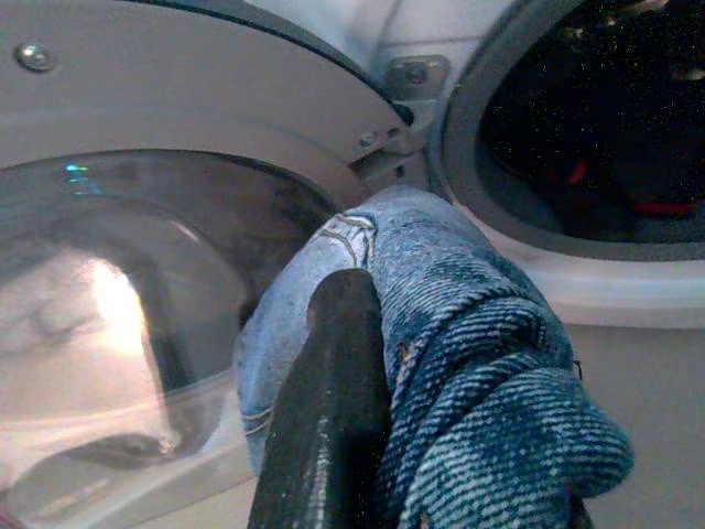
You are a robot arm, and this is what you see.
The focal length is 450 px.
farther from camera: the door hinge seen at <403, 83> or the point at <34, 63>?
door hinge seen at <403, 83>
